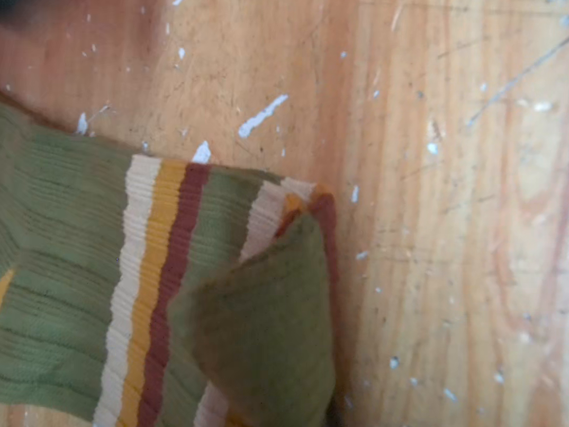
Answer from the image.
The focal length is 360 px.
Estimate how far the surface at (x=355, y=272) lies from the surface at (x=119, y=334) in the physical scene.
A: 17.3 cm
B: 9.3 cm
B
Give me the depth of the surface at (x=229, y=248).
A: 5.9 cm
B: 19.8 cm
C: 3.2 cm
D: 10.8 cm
D
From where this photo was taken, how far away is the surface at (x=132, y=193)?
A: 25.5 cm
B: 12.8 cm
B
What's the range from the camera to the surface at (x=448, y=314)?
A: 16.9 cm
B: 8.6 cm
B
